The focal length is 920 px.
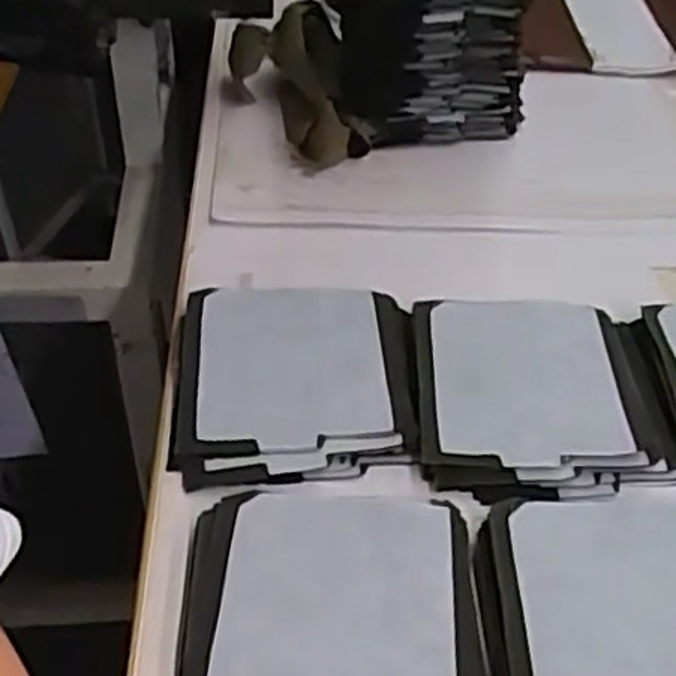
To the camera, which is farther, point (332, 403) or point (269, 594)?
point (332, 403)

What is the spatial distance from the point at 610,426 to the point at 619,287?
0.14m

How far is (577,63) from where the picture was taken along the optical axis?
84.5 cm

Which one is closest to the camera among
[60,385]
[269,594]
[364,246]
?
[269,594]

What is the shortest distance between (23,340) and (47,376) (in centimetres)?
4.8

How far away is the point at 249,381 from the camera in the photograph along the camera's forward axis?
52.7 centimetres

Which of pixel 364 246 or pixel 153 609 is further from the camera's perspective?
pixel 364 246

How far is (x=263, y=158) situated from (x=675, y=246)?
316 mm

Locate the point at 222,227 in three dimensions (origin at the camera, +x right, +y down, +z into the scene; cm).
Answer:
(-8.1, -7.8, 65.0)

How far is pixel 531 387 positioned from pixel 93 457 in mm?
625

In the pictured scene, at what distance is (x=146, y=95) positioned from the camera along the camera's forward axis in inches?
33.30

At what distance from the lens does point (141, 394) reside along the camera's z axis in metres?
0.83

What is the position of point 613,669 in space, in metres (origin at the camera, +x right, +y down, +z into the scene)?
(0.123, 0.148, 0.408)

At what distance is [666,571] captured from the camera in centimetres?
45.2

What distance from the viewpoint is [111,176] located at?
156.1 cm

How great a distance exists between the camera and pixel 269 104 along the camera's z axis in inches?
30.48

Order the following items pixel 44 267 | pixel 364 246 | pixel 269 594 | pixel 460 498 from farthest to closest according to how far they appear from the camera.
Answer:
pixel 44 267 → pixel 364 246 → pixel 460 498 → pixel 269 594

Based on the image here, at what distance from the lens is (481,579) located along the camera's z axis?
454 millimetres

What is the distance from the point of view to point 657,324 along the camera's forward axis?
0.58 m

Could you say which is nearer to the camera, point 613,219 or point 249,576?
point 249,576

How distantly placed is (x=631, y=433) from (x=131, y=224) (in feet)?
1.66

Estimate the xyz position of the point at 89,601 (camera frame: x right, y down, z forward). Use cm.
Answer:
(-28.4, 30.1, 107.0)

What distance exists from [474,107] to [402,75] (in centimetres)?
6.4
